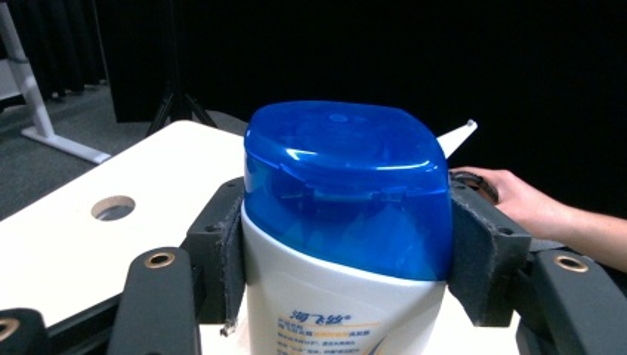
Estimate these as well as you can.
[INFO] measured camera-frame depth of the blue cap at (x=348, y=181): 2.7in
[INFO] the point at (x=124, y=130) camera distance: 67.1in
